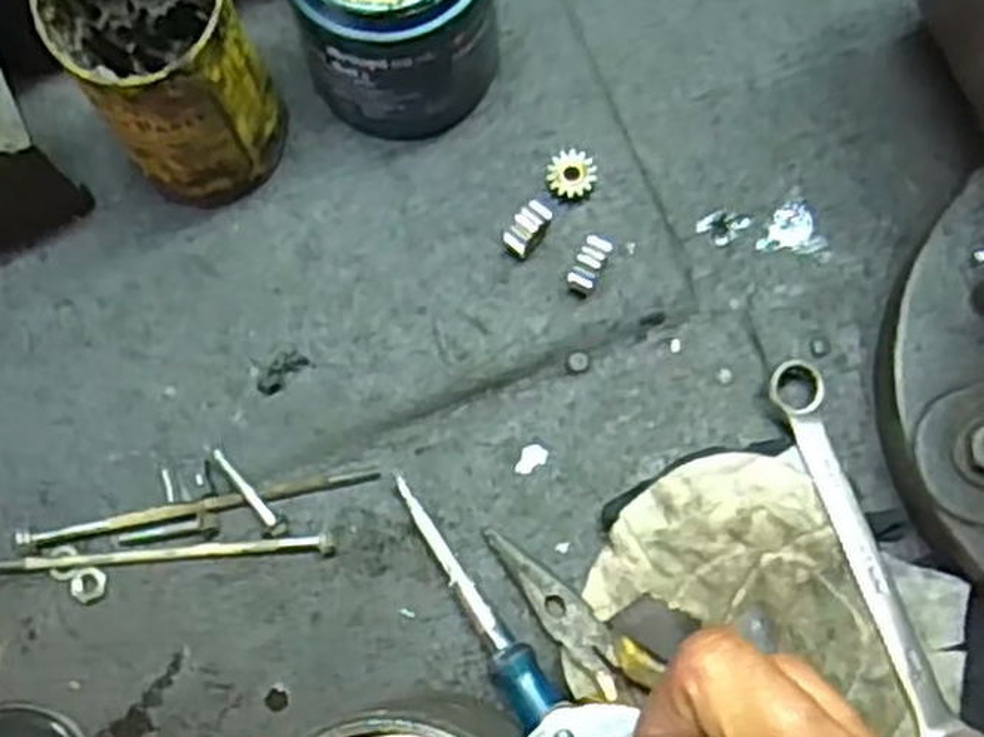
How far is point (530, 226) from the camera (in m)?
0.478
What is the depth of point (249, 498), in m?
0.478
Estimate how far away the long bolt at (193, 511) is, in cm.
48.5
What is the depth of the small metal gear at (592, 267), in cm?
48.1
